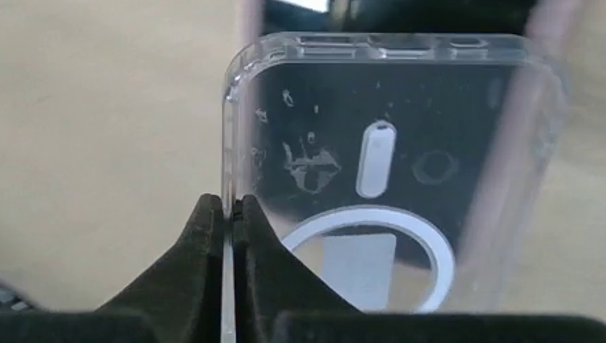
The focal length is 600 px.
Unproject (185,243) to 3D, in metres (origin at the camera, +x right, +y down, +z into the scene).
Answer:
(-0.021, 0.013, 0.107)

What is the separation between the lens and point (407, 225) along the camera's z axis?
0.15m

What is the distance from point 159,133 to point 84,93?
35 millimetres

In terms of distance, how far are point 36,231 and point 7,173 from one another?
32 mm

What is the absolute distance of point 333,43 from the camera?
0.13m

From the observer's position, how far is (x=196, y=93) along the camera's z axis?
7.76 inches

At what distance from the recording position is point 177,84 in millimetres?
199

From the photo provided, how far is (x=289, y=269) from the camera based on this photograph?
9.7 centimetres

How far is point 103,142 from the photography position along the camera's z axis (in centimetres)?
22.7

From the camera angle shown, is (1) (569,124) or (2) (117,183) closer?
(1) (569,124)

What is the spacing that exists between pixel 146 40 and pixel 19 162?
0.10m

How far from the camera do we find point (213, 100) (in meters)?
0.20

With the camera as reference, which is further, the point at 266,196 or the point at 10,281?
the point at 10,281

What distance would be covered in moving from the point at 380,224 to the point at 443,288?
1.28 inches

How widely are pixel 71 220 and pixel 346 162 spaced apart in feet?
0.55

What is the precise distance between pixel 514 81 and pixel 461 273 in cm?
6.1

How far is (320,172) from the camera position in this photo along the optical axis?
143 millimetres

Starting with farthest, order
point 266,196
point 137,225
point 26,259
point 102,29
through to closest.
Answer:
point 26,259 → point 137,225 → point 102,29 → point 266,196

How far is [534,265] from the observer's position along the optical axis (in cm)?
18.3

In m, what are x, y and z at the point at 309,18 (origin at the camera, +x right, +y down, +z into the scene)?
(0.001, -0.043, 0.165)

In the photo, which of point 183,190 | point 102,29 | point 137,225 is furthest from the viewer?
point 137,225

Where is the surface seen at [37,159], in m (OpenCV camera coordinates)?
(-0.116, -0.005, 0.249)

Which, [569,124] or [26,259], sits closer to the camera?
[569,124]
